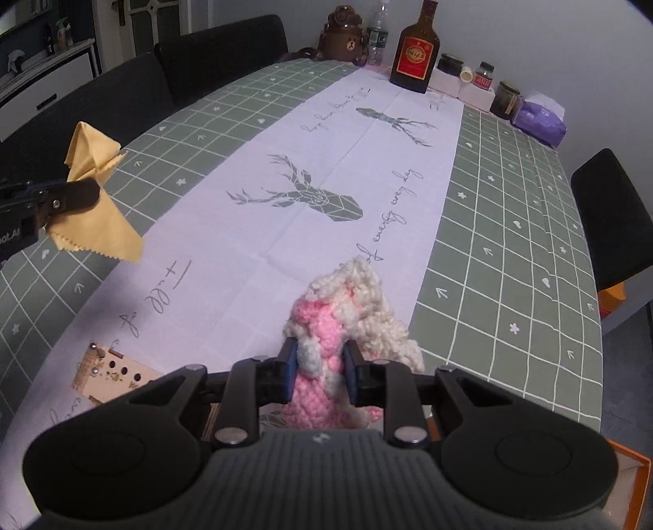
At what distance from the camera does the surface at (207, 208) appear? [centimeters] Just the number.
33.6
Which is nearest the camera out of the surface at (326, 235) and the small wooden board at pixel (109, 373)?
small wooden board at pixel (109, 373)
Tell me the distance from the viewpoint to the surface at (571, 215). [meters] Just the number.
0.437
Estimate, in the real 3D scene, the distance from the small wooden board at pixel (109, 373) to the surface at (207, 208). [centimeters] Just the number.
23.1
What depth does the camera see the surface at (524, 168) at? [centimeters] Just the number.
49.8
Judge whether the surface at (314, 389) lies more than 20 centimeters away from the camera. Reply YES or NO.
NO
